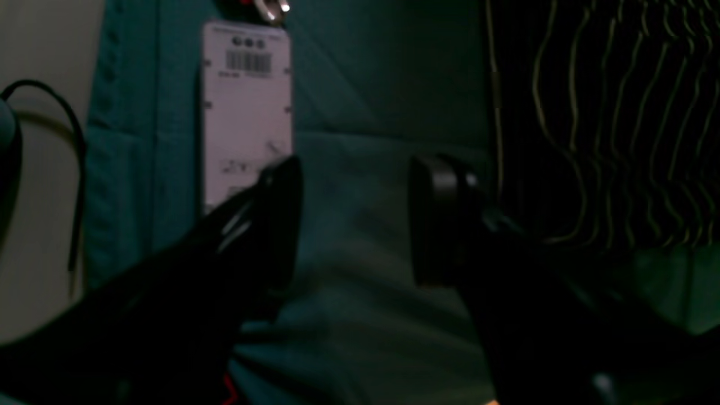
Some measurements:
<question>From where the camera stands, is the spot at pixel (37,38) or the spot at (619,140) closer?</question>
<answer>the spot at pixel (37,38)</answer>
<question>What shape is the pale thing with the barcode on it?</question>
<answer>It is a tall, narrow rectangle.</answer>
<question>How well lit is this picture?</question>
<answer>Quite dim and dark overall.</answer>
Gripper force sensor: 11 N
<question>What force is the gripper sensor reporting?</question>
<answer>The gripper force sensor reads 11 N.</answer>
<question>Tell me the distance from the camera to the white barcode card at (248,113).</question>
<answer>about 0.166m</answer>
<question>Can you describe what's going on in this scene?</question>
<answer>Two dark gripper fingers reach in over a teal cloth in a dimly lit view. A white card with a barcode lies on the left, and a dark fabric with thin light stripes is at the upper right. A thin black cord curves over a pale surface at the left edge.</answer>
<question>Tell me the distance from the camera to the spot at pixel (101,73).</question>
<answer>about 0.150m</answer>
